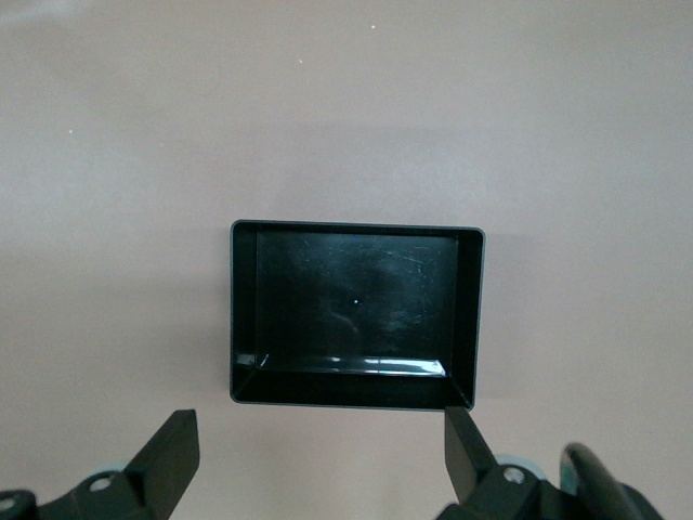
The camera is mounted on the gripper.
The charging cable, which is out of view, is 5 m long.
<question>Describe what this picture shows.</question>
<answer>An empty black tray sits on a plain beige surface, with two dark gripper fingers reaching in from the bottom edge.</answer>
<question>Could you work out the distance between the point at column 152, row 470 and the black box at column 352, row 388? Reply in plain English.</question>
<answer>The Euclidean distance from the point at column 152, row 470 to the black box at column 352, row 388 measures 498 mm.</answer>
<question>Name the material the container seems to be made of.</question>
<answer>Black plastic</answer>
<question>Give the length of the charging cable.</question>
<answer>The charging cable is 5 m long.</answer>
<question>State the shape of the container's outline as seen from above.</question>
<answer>It is a rectangle with slightly rounded corners.</answer>
